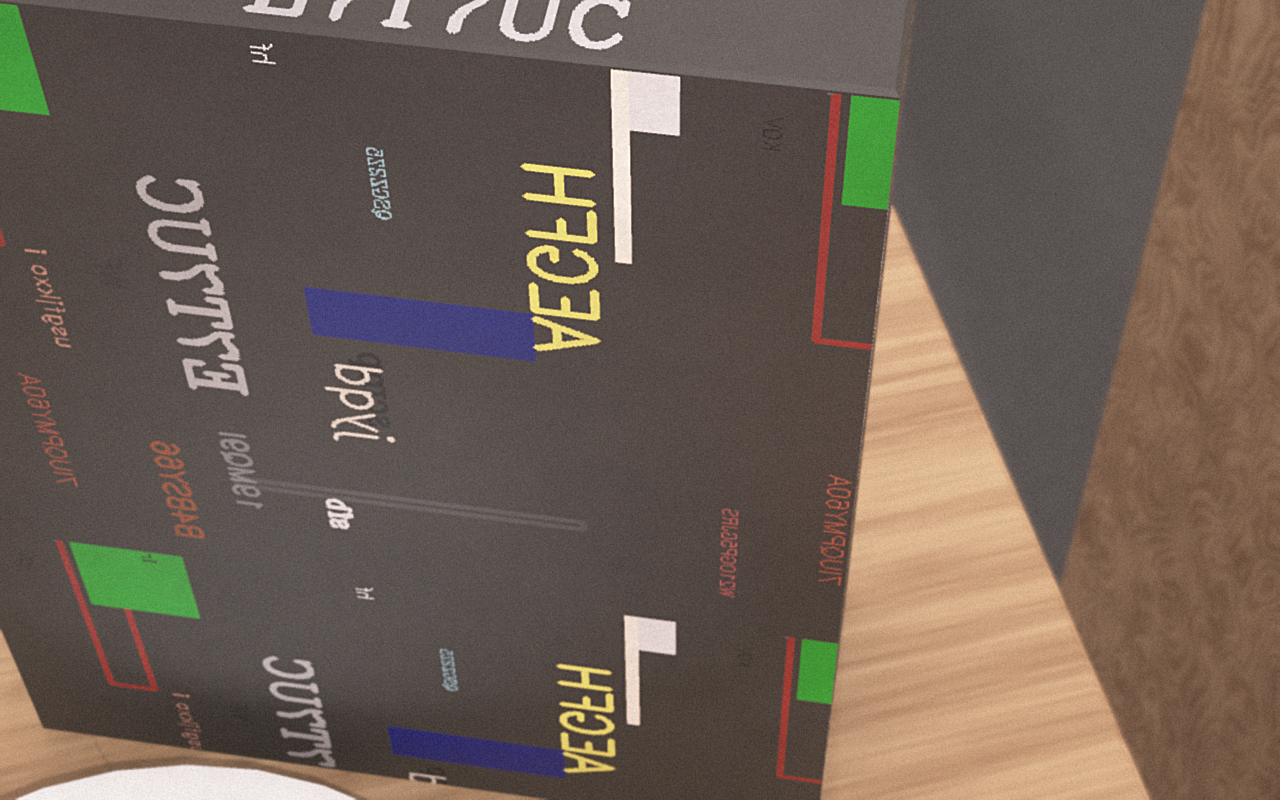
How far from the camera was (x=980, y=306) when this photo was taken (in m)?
1.627

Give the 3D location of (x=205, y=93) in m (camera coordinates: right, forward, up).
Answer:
(-0.062, 0.327, 0.043)

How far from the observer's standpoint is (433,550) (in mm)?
413

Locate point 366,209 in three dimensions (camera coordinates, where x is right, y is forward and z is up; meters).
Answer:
(-0.041, 0.342, 0.028)

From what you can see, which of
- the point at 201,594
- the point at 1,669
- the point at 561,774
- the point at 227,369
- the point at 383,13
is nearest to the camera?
the point at 383,13

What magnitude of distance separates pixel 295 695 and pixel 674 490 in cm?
11.7

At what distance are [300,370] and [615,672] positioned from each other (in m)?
0.097

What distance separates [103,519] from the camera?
16.64 inches

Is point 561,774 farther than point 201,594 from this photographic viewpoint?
Yes

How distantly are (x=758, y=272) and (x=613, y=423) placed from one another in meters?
0.047

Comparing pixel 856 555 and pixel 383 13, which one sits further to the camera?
pixel 856 555

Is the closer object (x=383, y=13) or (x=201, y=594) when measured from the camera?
(x=383, y=13)

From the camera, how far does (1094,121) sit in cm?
173.6

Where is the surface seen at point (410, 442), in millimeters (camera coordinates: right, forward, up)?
(-39, 387, -7)

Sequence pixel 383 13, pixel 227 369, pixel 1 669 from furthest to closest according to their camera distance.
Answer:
1. pixel 1 669
2. pixel 227 369
3. pixel 383 13

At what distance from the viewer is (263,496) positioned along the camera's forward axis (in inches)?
16.06

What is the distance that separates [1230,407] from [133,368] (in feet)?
2.724

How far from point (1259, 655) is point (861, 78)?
90.7 cm

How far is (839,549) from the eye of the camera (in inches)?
15.44

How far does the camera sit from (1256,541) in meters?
1.128

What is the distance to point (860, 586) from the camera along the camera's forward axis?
1.689ft

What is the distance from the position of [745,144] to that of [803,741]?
16.4cm

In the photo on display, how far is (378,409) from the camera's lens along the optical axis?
0.381 m
